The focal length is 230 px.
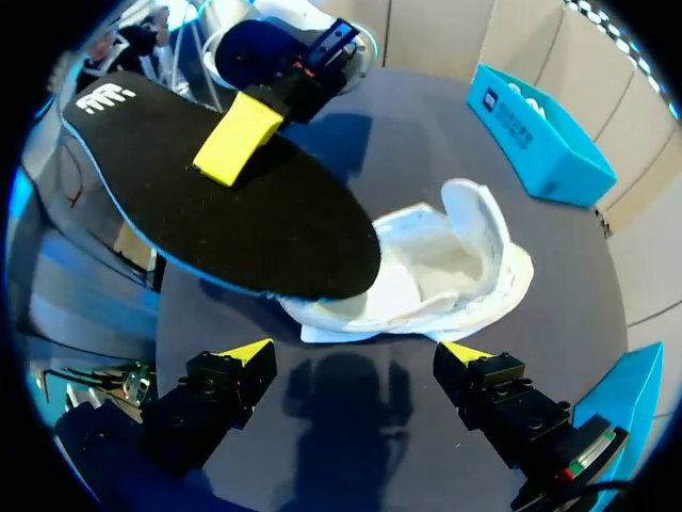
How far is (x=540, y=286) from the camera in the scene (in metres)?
0.260

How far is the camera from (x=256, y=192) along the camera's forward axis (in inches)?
3.48

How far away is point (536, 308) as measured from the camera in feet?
0.808

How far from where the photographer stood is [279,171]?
0.101 metres

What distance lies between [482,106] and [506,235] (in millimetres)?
552

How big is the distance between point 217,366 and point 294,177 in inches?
3.67

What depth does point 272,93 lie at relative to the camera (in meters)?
0.082

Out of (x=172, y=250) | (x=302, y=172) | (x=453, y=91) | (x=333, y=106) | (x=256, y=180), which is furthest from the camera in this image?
(x=453, y=91)

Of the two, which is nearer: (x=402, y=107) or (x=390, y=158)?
(x=390, y=158)

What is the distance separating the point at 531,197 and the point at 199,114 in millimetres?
496

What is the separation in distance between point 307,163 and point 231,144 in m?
0.048

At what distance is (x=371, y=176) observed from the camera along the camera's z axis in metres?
0.323

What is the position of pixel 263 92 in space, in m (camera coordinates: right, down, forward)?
(-0.045, -0.083, 0.079)

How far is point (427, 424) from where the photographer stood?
19.4 centimetres

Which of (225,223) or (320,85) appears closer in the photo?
(225,223)

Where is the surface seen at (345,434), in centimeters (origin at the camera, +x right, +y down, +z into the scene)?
(-1.1, 18.5, 19.0)

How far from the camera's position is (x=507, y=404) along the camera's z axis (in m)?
0.049

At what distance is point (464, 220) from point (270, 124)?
13.4 centimetres

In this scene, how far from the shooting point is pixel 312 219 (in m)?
0.106

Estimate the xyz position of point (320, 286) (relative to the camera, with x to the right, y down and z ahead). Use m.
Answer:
(-0.016, 0.010, 0.096)

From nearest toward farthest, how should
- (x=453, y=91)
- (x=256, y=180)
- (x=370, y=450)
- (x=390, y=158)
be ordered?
(x=256, y=180) → (x=370, y=450) → (x=390, y=158) → (x=453, y=91)

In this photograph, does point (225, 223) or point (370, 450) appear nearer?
point (225, 223)

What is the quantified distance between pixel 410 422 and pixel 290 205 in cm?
24.2
